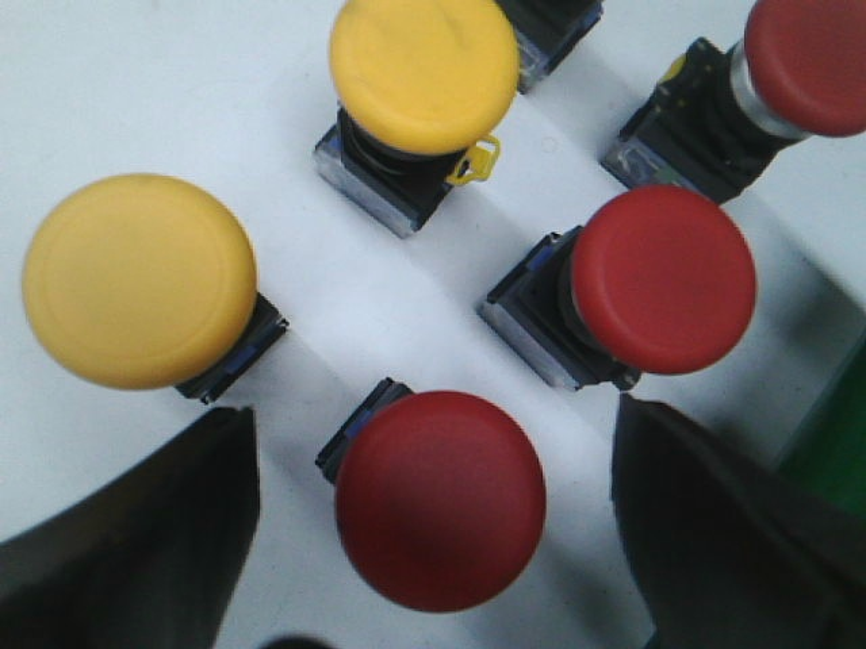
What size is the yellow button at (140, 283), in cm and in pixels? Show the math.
Actual size ~ 3.7 cm
Endpoints: (140, 175), (140, 387)
Size in pixels = 387 - 175 = 212 px
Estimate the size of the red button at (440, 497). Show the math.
Actual size ~ 3.7 cm
Endpoints: (440, 392), (440, 611)
Size in pixels = 611 - 392 = 219 px
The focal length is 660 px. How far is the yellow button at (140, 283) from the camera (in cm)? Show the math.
Distance = focal length * actual size / size in pixels = 660 * 3.7 / 212 = 11.5 cm
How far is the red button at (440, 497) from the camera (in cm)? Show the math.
Distance = focal length * actual size / size in pixels = 660 * 3.7 / 219 = 11.2 cm
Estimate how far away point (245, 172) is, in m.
0.196
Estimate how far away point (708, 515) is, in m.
0.088
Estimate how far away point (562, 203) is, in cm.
21.2
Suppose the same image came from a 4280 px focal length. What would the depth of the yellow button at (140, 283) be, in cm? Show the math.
Distance = focal length * actual size / size in pixels = 4280 * 3.7 / 212 = 74.7 cm
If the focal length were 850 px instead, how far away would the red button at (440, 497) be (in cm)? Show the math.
Distance = focal length * actual size / size in pixels = 850 * 3.7 / 219 = 14.4 cm
